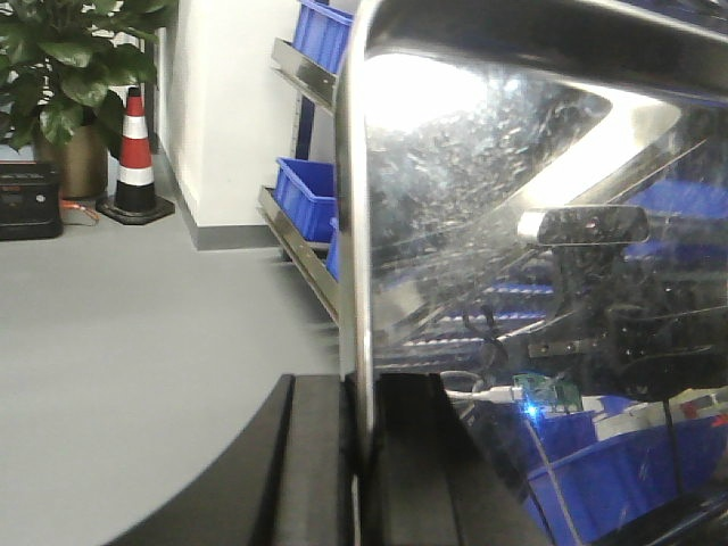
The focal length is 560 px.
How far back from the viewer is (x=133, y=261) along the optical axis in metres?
2.28

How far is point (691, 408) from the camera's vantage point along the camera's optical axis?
234 mm

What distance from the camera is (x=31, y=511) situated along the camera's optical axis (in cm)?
126.9

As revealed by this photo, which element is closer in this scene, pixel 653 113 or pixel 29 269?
pixel 653 113

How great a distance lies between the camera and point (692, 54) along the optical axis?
8.05 inches

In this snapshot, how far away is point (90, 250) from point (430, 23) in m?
2.41

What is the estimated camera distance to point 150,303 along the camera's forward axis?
205.5cm

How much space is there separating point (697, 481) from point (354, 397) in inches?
8.05

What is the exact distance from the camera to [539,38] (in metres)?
0.18

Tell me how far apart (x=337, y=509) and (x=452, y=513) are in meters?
0.02

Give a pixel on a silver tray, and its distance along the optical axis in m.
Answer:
(489,171), 0.183 m

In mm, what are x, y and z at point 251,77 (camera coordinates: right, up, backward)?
(-393, 675, -2237)

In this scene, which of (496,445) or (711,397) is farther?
(711,397)

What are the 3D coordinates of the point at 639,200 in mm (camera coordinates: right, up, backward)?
(108, 17, -211)

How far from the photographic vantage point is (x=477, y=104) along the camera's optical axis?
18.4 cm

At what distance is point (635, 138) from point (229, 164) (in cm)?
227.1

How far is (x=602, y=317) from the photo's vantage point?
0.20 metres

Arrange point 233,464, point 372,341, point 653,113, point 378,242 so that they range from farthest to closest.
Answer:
point 653,113 → point 378,242 → point 372,341 → point 233,464
